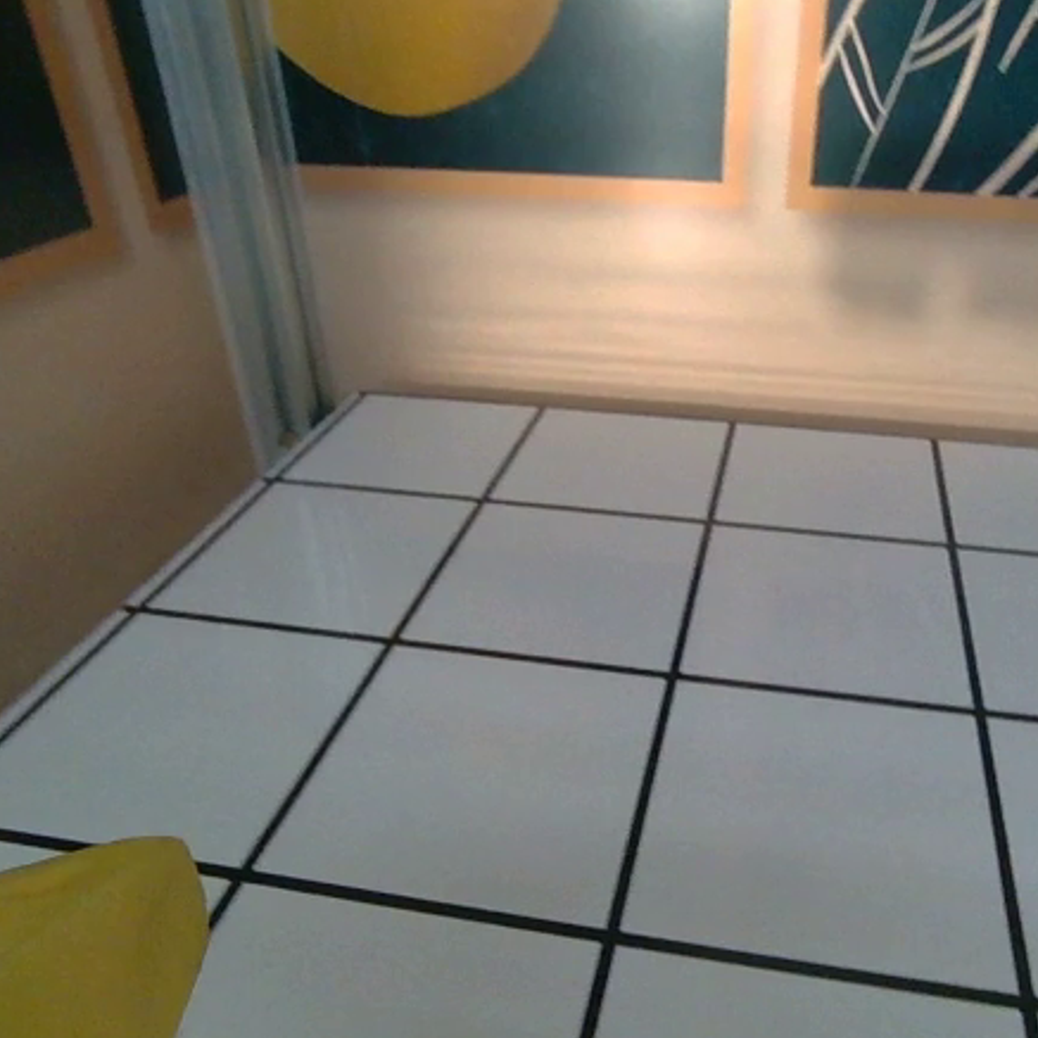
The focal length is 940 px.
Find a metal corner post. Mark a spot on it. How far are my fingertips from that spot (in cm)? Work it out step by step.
Where the fingertips would meet: at (667, 889), depth ≈ 9.4 cm
Metal corner post: at (231, 210), depth ≈ 45.5 cm
Ahead = object depth − fingertip depth = 45.5 − 9.4 = 36.1 cm
Right of the fingertips ≈ -20.7 cm
Down from the fingertips ≈ -19.8 cm
Distance = √(ahead² + right² + down²) = √(36.1² + (-20.7)² + (-19.8)²) = 46.1 cm
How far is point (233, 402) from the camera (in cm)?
48.5
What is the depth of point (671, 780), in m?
0.276
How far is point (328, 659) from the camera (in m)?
0.322
